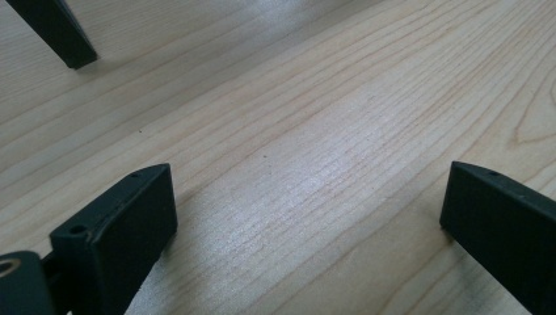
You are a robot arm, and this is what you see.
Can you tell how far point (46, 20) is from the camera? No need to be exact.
0.12 m
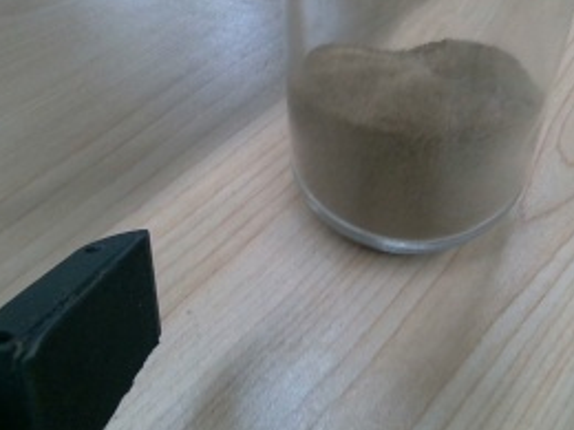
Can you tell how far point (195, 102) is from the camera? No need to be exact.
0.18 m
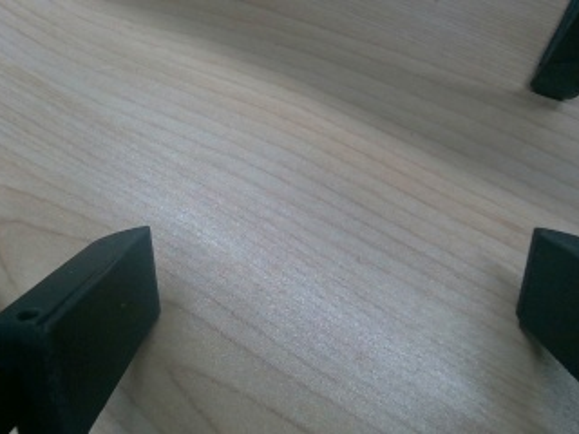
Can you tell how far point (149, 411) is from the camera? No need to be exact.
0.10 m
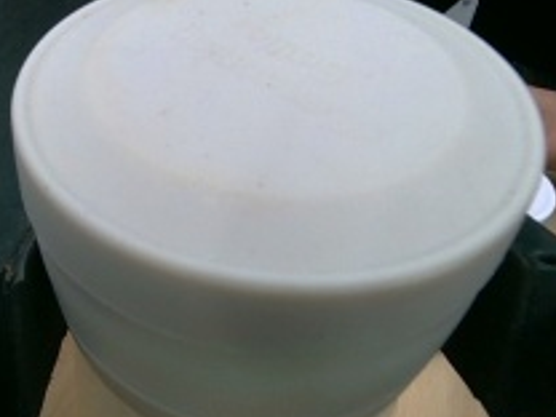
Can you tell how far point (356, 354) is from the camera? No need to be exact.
0.07 m
